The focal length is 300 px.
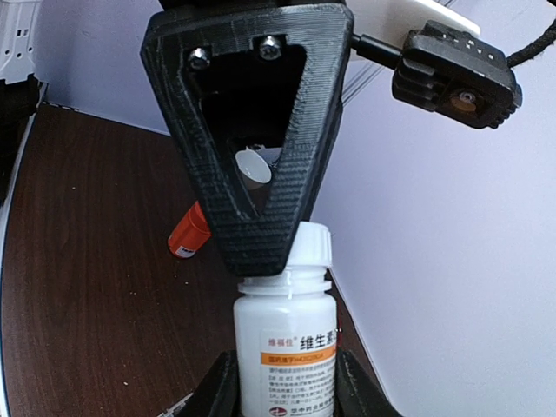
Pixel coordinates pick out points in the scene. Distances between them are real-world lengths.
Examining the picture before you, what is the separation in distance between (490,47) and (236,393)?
6.08 inches

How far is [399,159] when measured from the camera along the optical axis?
0.699m

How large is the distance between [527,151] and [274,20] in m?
0.680

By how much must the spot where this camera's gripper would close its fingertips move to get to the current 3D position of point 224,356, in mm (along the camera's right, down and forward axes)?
(-20, -6, -6)

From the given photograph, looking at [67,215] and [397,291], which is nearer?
[67,215]

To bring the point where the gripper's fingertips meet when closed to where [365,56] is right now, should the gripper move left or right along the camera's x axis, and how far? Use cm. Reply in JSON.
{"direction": "right", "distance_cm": 3.3}

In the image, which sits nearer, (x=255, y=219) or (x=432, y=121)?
(x=255, y=219)

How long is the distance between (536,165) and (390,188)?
0.368 meters

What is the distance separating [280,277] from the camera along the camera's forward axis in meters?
0.077

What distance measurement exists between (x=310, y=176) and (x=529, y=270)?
25.51 inches

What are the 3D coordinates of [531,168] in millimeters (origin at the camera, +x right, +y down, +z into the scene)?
(536, -80, 474)

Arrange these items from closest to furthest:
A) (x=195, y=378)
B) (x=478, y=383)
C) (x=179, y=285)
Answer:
1. (x=195, y=378)
2. (x=179, y=285)
3. (x=478, y=383)

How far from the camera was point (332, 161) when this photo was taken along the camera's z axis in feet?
2.753

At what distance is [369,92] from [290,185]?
32.12 inches

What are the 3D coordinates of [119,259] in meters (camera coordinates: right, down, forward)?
(-0.244, 0.079, 0.392)

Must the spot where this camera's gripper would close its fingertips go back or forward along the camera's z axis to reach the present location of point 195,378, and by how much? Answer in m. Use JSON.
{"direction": "forward", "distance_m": 0.264}

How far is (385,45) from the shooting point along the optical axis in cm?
10.2

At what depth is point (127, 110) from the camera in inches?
23.71

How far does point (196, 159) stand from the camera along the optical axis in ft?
0.250

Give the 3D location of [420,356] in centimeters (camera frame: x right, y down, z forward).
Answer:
(32.4, 35.1, 57.6)

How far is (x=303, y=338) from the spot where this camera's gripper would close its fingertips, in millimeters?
28

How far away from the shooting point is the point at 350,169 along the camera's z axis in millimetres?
794

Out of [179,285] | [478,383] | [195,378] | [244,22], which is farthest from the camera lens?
[478,383]

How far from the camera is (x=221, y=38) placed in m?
0.073

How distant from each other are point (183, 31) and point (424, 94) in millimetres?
93

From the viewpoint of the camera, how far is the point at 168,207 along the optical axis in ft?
1.722
